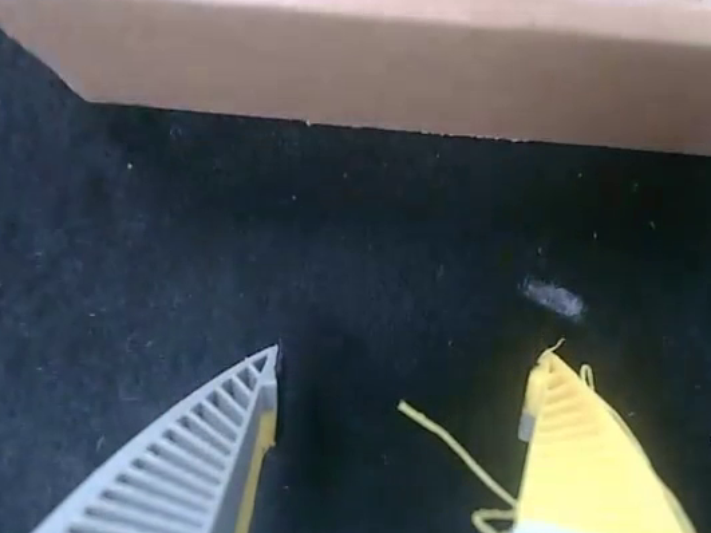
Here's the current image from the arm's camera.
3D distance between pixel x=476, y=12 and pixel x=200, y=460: 0.080 metres.
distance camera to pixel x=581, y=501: 0.087 metres.
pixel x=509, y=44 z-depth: 0.098 metres.
